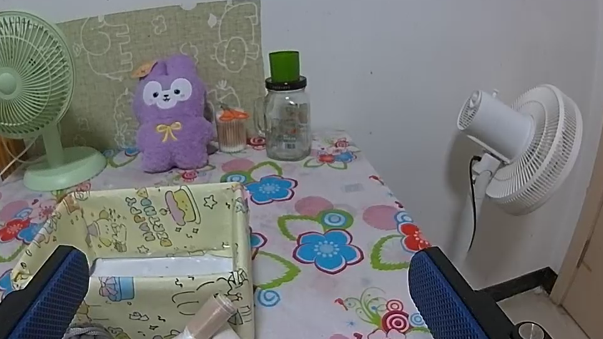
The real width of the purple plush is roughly 12 cm.
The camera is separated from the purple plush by 65 cm.
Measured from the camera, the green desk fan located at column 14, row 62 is 50 cm away.
